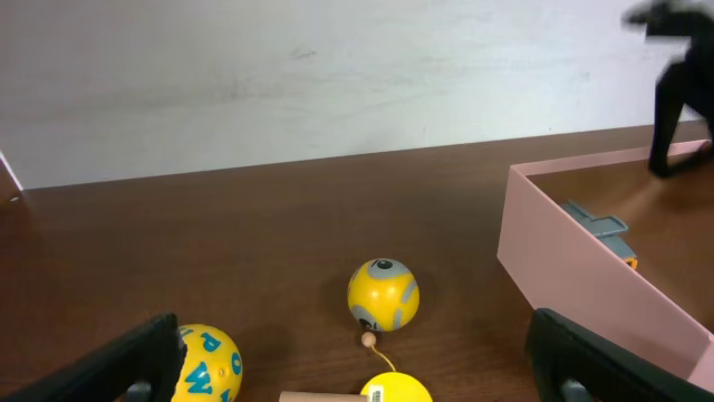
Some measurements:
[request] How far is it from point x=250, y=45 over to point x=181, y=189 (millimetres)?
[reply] About 245 millimetres.
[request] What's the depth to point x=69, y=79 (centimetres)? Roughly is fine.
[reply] I'd say 54 centimetres.
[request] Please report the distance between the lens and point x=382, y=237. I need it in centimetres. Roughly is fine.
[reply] Maybe 41 centimetres.
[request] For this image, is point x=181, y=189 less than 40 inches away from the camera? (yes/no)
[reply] Yes.
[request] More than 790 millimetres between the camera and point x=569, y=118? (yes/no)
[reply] No.
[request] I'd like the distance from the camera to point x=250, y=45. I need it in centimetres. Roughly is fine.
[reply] Somewhere near 53 centimetres.
